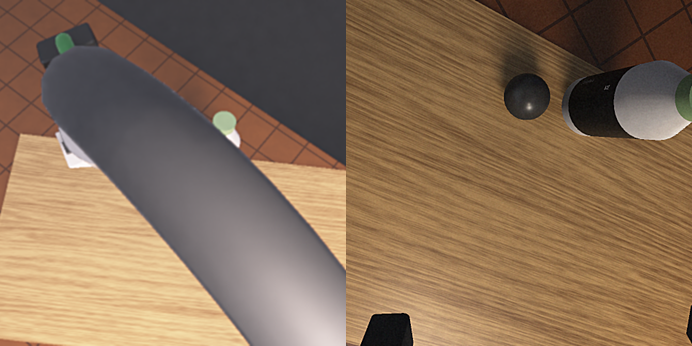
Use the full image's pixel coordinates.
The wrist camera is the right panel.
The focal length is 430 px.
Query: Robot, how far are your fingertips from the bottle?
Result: 0.209 m.
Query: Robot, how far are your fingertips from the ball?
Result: 0.258 m.
